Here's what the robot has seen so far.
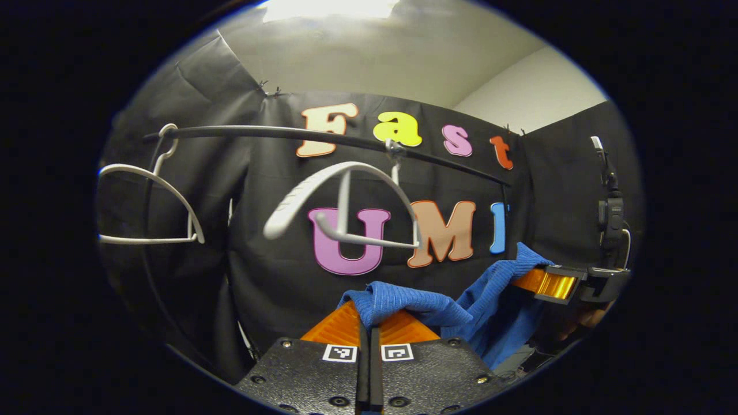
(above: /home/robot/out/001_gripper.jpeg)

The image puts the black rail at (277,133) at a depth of 20.0 centimetres.
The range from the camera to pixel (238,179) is 57.6 centimetres.
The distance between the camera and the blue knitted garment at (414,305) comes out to 11.1 centimetres.
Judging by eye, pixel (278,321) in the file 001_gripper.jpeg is 53.9 centimetres from the camera.
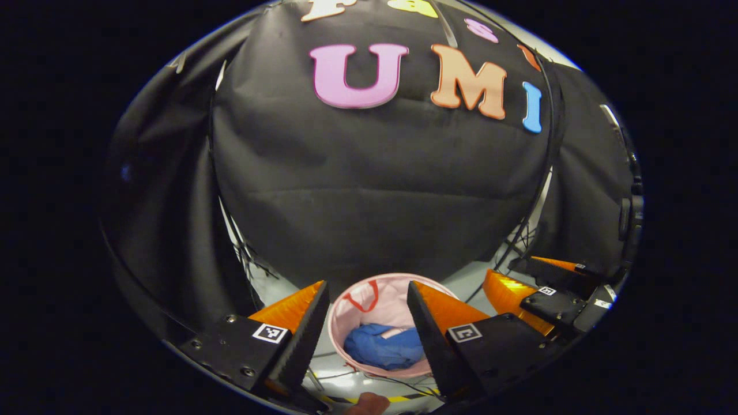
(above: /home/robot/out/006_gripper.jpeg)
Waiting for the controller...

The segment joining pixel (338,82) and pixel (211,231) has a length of 66.1 centimetres.
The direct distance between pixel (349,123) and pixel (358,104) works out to 7.2 centimetres.
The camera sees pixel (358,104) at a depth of 44.7 centimetres.
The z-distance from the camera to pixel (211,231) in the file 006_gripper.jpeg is 44.6 centimetres.
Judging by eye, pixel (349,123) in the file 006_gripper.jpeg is 47.3 centimetres from the camera.
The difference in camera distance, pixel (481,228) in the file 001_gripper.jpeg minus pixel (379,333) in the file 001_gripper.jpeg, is 65.4 centimetres.
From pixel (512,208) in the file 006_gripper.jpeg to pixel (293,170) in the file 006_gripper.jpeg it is 95.9 centimetres.
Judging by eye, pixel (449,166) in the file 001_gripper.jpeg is 34.1 centimetres from the camera.
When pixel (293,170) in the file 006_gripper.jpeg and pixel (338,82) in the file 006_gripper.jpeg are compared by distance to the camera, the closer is pixel (338,82) in the file 006_gripper.jpeg.
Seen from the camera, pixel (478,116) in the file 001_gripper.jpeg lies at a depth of 160.1 centimetres.
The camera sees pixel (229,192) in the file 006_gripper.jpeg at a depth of 51.3 centimetres.
